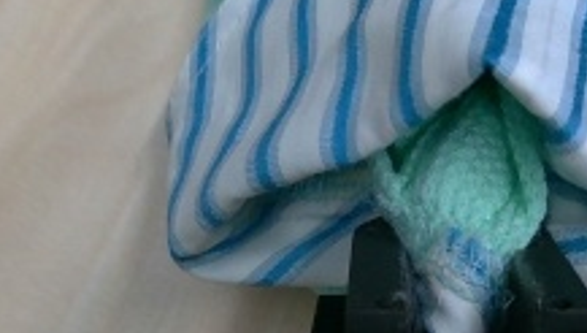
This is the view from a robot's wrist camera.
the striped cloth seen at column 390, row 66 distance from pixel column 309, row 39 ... 1.9 cm.
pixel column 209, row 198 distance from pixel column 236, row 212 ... 0.5 cm.
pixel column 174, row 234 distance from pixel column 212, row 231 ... 1.0 cm.
